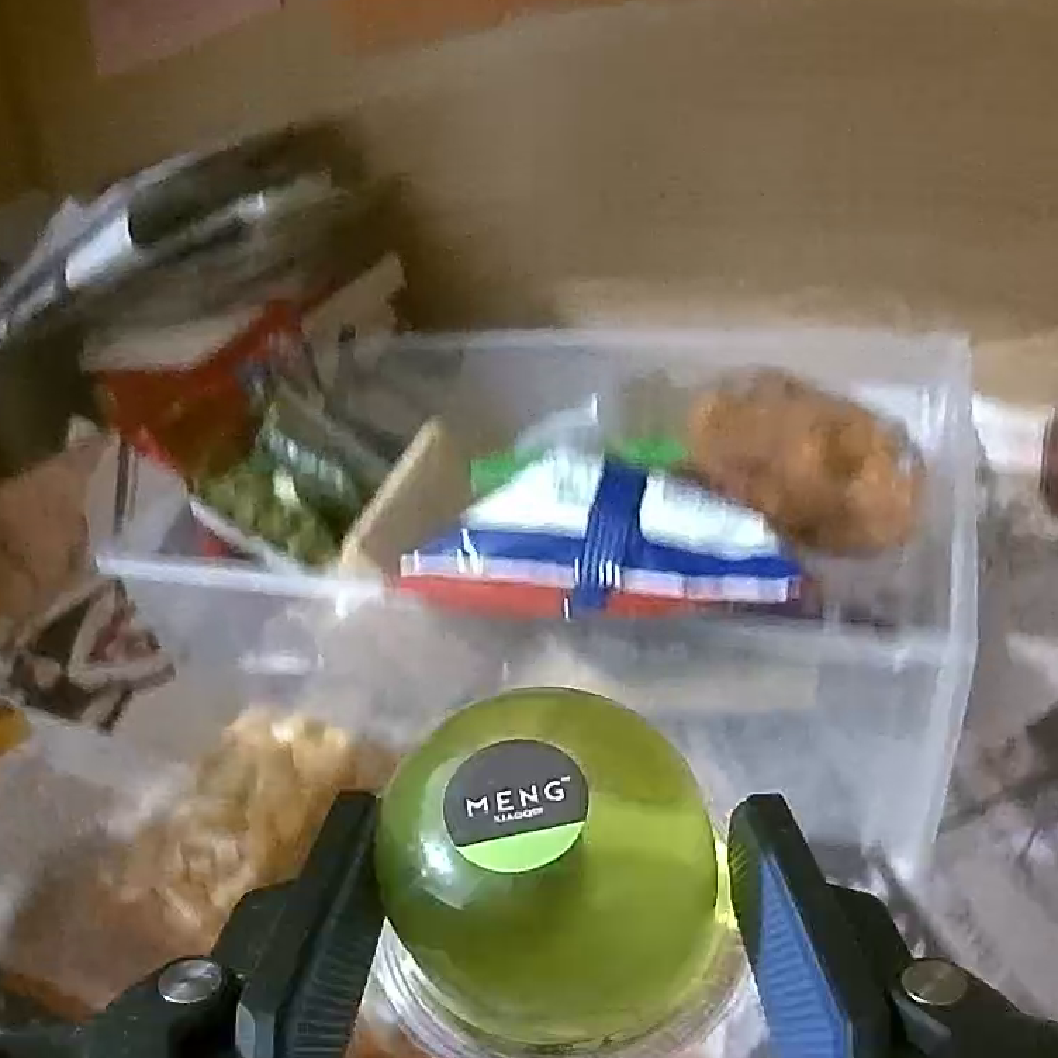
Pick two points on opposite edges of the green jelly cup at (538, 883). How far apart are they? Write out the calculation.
Real span ~ 4.4 cm
Edge pixels: (378, 890), (724, 875)
Span in the image = sqrt((724 - 378)**2 + (890 - 875)**2) = 346 px
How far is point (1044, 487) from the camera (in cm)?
32.0
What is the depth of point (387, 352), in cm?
35.5
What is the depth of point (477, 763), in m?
0.096
